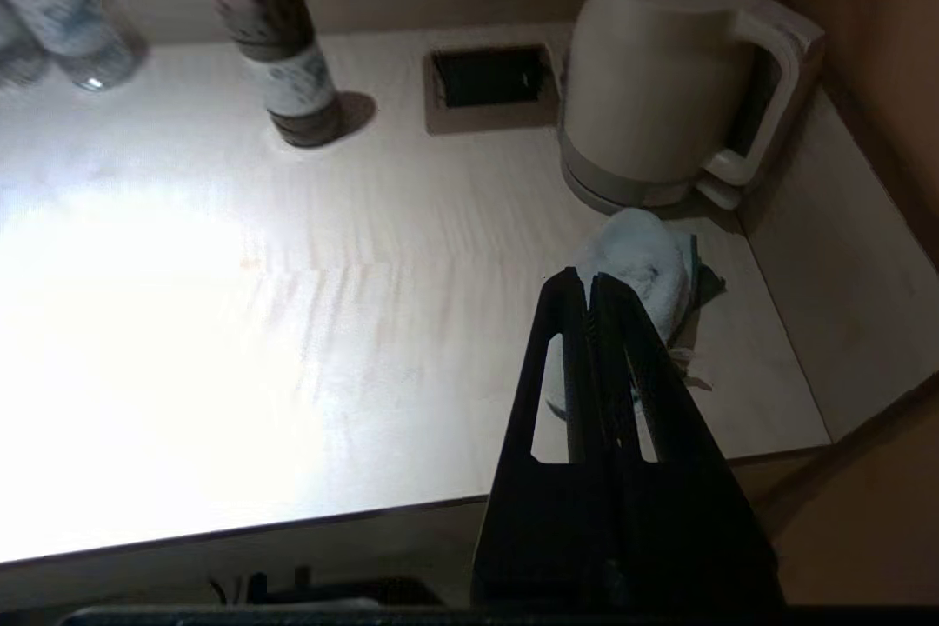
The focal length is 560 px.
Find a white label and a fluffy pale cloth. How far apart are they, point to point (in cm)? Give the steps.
White label: pixel (296, 83), depth ≈ 47.5 cm
Fluffy pale cloth: pixel (635, 250), depth ≈ 39.0 cm
Difference across the image ≈ 31.6 cm
Depth difference = 47.5 - 39.0 = 8.5 cm
Distance = sqrt(difference across the image^2 + depth difference^2) = sqrt(31.6^2 + 8.5^2) = 32.7 cm
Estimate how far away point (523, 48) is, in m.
0.564
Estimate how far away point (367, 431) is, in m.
0.392
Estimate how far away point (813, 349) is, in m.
0.408
